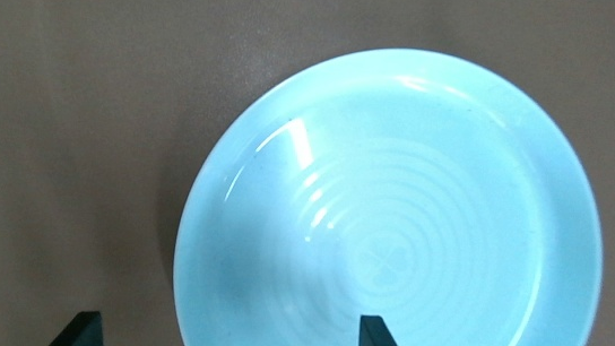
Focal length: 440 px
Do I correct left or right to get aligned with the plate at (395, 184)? right
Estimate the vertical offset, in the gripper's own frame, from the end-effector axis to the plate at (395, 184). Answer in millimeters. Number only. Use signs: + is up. 47
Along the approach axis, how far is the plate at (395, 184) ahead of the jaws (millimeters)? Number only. 43
